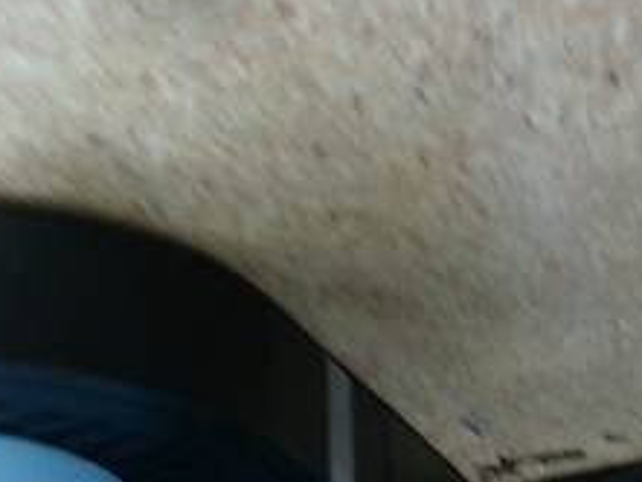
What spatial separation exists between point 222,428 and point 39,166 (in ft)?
0.17

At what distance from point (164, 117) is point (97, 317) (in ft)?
0.11

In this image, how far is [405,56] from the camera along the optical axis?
122mm

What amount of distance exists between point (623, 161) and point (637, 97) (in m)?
0.01

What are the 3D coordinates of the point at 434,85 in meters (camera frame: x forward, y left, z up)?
(0.126, -0.016, 0.022)

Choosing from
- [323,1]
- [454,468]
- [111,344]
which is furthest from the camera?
[454,468]

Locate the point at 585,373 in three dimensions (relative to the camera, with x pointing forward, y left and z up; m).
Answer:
(0.196, -0.059, -0.029)

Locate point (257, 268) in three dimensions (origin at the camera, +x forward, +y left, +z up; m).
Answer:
(0.162, 0.012, -0.005)

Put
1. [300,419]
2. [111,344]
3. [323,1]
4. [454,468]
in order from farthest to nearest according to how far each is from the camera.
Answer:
1. [454,468]
2. [300,419]
3. [111,344]
4. [323,1]

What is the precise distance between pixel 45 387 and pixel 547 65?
0.09 m

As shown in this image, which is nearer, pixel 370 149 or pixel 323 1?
pixel 323 1

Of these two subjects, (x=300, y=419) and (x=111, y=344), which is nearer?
(x=111, y=344)

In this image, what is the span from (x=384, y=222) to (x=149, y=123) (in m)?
0.04

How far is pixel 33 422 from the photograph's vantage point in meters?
0.14

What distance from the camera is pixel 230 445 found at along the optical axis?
0.497ft

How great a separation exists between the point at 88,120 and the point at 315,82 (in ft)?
0.11

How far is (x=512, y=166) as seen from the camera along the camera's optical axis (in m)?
0.14

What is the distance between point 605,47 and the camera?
0.12 m

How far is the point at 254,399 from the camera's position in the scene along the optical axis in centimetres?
15.1

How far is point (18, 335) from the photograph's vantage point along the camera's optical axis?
13.1 centimetres

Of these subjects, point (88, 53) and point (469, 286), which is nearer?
point (88, 53)

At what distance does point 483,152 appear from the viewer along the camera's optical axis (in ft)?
0.45

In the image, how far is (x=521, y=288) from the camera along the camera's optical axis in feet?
0.55
